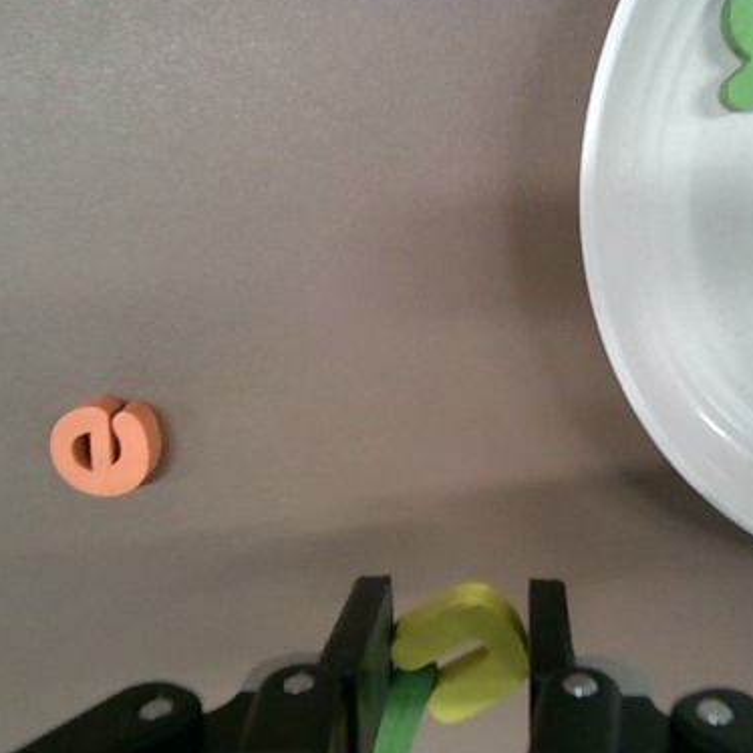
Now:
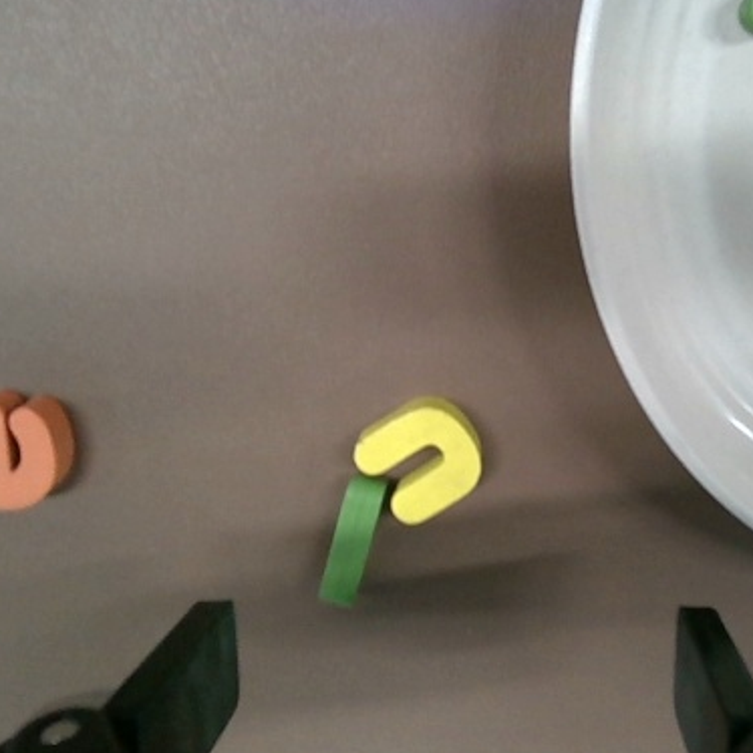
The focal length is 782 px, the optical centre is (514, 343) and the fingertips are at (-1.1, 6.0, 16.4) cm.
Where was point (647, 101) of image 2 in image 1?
[643, 164]
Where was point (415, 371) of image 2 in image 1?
[441, 372]
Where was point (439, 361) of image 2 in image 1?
[461, 363]
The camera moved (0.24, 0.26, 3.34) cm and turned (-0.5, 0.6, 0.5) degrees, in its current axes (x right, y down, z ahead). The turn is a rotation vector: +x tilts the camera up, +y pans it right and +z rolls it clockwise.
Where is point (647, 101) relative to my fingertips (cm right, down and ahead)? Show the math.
Match in image 1: (643, 164)
Lens distortion: small
Corrected for the turn = (643, 164) rotated by (0.5, -0.6, -0.5) degrees = (633, 156)
Shift in y = 156 - 101 = 55 px
Pixels from centre = 156 - 343 = -187 px
Depth = (focal length · move down - pixels from centre · move ahead) / shift = (782 · 0.26 - (-187) · 3.34) / 55 = (203.32 - (-624.58)) / 55 = 827.9 / 55 = 15.1 cm
Right of the camera = (x - centre x) · depth / focal length = (647 - 514) · 15.1 / 782 = 2.6 cm
Down from the camera = (y - centre y) · depth / focal length = (101 - 343) · 15.1 / 782 = -4.7 cm
From the fingertips = (right, down, depth) - fingertips = (2.6, -4.7, 15.1) - (-1.1, 6.0, 16.4) = (3.7, -10.7, -1.3) cm
Between the fingers? no
